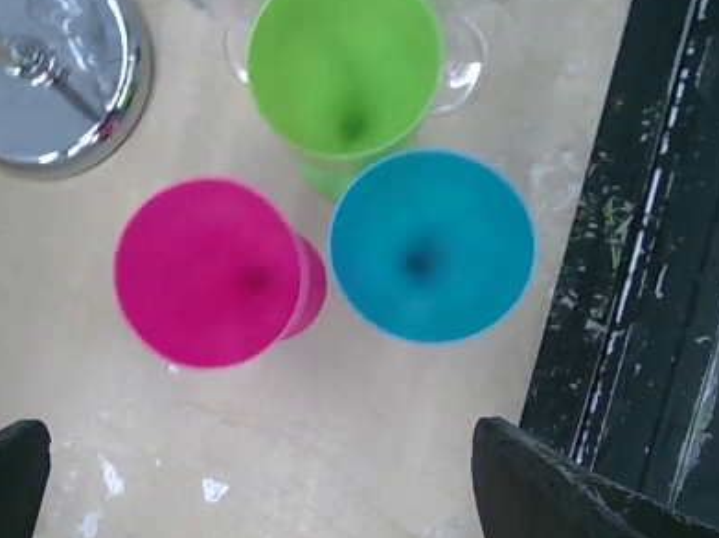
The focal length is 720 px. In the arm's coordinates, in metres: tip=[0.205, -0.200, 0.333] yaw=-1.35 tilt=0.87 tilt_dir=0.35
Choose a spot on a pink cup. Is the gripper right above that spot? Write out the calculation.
Pink cup: pixel (217, 281)
Where the gripper would land: (355, 369)
Error right in the image ≈ -0.071 m
Error up in the image ≈ 0.051 m
Image right, in the arm's axes = (cos(yaw), sin(yaw)) = (cos(-1.35), sin(-1.35)) = (0.219, -0.976)
Image up, in the arm's axes = (-sin(yaw), cos(yaw)) = (0.976, 0.219)
Move = error right * image right + error up * image up = -0.071 * (0.219, -0.976) + 0.051 * (0.976, 0.219) = (0.034, 0.080) m
Goal = tip + move = (0.205, -0.200) + (0.034, 0.080) = (0.239, -0.120) m
Distance to move = sqrt(0.034^2 + 0.080^2) = 0.087 m
Lined up (within 0.02 m)? 0.087 >= 0.02, so no
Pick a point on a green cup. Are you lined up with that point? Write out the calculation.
Green cup: pixel (348, 39)
Where the gripper would land: (355, 369)
Error right in the image ≈ 0.005 m
Error up in the image ≈ 0.167 m
Image right, in the arm's axes = (cos(yaw), sin(yaw)) = (cos(-1.35), sin(-1.35)) = (0.219, -0.976)
Image up, in the arm's axes = (-sin(yaw), cos(yaw)) = (0.976, 0.219)
Move = error right * image right + error up * image up = 0.005 * (0.219, -0.976) + 0.167 * (0.976, 0.219) = (0.164, 0.032) m
Goal = tip + move = (0.205, -0.200) + (0.164, 0.032) = (0.369, -0.168) m
Distance to move = sqrt(0.164^2 + 0.032^2) = 0.167 m
Lined up (within 0.02 m)? 0.167 >= 0.02, so no
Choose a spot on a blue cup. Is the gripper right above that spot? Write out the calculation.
Blue cup: pixel (433, 246)
Where the gripper would land: (355, 369)
Error right in the image ≈ 0.047 m
Error up in the image ≈ 0.069 m
Image right, in the arm's axes = (cos(yaw), sin(yaw)) = (cos(-1.35), sin(-1.35)) = (0.219, -0.976)
Image up, in the arm's axes = (-sin(yaw), cos(yaw)) = (0.976, 0.219)
Move = error right * image right + error up * image up = 0.047 * (0.219, -0.976) + 0.069 * (0.976, 0.219) = (0.078, -0.031) m
Goal = tip + move = (0.205, -0.200) + (0.078, -0.031) = (0.283, -0.231) m
Distance to move = sqrt(0.078^2 + (-0.031)^2) = 0.084 m
Lined up (within 0.02 m)? 0.084 >= 0.02, so no
